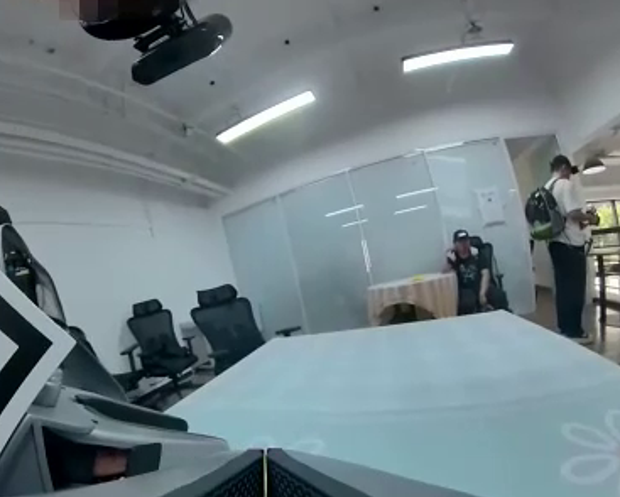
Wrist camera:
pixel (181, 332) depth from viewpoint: 2.79 m.
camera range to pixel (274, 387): 0.44 m.
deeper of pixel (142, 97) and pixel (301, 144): Pixel (301, 144).
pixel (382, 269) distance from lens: 3.40 m.
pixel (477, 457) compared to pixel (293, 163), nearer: Pixel (477, 457).
